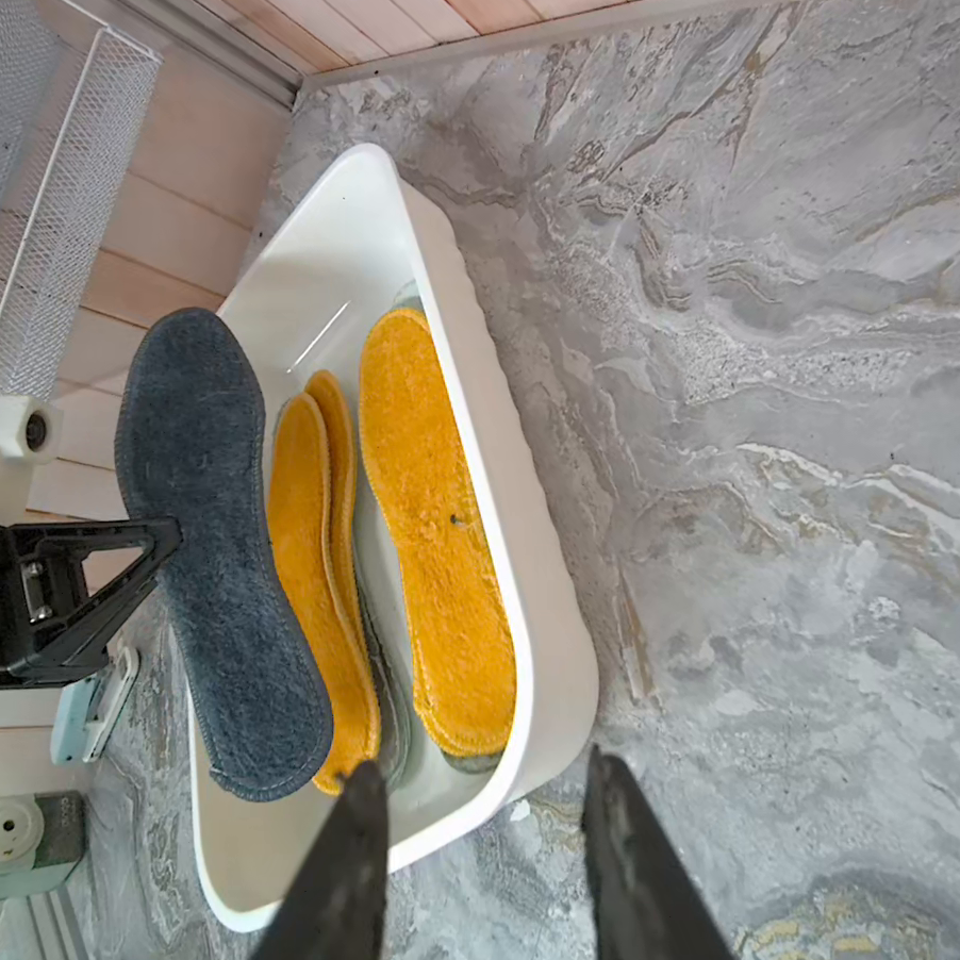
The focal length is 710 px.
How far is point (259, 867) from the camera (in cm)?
36.0
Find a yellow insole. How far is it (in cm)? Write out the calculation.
Pixel: (417, 469)
Edge pixels: (388, 314), (480, 755)
Size in pixels = √((480 − 388)² + (755 − 314)²) = 450 px
Real size ≈ 23.3 cm
Distance = focal length × real size / size in pixels = 710 × 23.3 / 450 = 36.8 cm
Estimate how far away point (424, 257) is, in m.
0.360
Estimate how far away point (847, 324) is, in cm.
27.8
